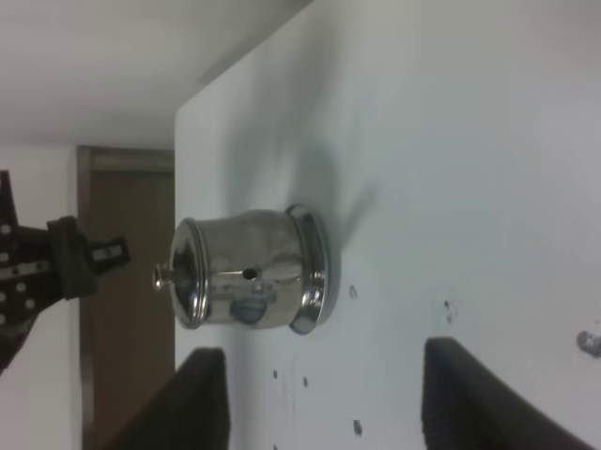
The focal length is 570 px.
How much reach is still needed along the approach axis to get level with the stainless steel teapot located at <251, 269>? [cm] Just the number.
27
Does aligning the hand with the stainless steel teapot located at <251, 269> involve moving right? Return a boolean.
false
